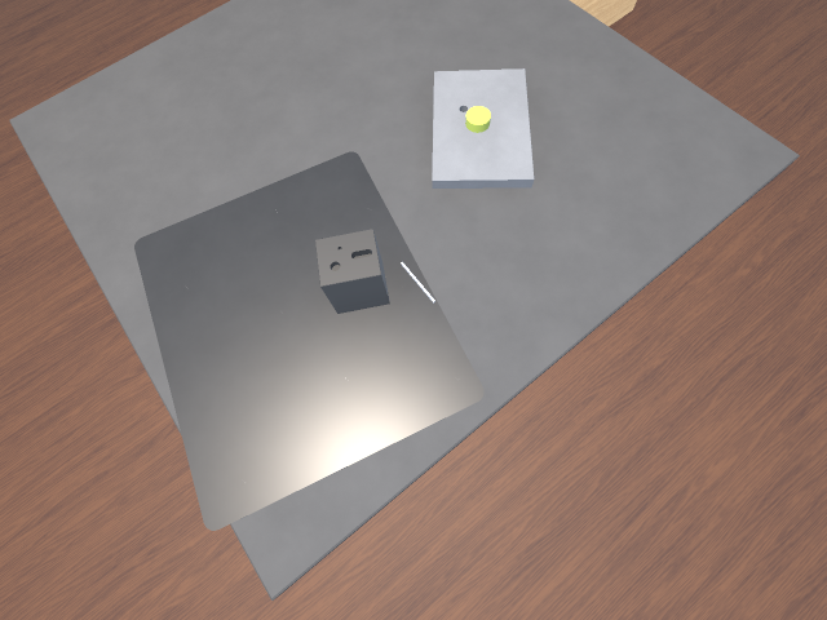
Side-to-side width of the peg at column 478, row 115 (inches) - 1.3 inches
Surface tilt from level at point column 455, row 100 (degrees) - 1 degree
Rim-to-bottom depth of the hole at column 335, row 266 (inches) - 0.3 inches
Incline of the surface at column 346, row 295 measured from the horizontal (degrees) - 90 degrees
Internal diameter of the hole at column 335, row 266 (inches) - 0.4 inches
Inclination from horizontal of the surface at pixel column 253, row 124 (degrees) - 0 degrees
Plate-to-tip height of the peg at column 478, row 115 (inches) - 0.5 inches
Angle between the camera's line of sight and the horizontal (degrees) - 69 degrees
